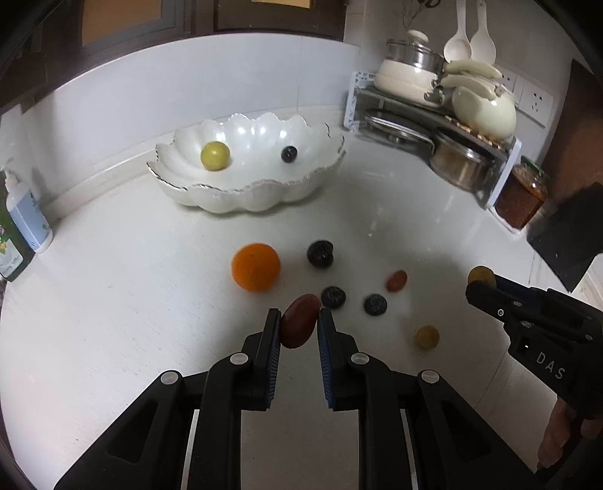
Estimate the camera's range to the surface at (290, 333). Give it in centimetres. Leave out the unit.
11.2
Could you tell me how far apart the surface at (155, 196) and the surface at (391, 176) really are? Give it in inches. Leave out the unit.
16.2
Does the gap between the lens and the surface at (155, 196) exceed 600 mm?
no
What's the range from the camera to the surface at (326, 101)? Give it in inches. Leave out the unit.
19.5
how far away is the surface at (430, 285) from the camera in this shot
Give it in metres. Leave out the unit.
0.230
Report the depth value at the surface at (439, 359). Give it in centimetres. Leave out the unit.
17.3
